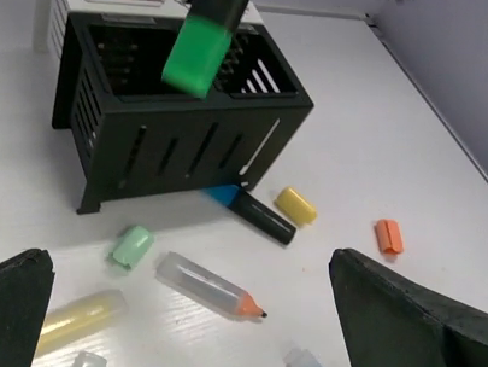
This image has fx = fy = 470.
To put a marker next to the green cap at x=200, y=47 on the side nearest the orange cap at x=388, y=229, should it go on the left or right of the green cap at x=200, y=47 in the photo?
A) left
B) right
B) right
If a laser dot intended for the green cap at x=200, y=47 fell on the orange cap at x=388, y=229, would the dot be off to the left or right of where it should be?
A) left
B) right
B) right
If the two objects were actually the same size, which would look smaller in the image, the green cap at x=200, y=47 or the orange cap at x=388, y=229?
A) the orange cap
B) the green cap
A) the orange cap
A gripper starting at the camera moves straight at a fixed speed. Which of the orange cap at x=388, y=229 or the green cap at x=200, y=47 takes less time to reach?
A) the green cap
B) the orange cap
A) the green cap
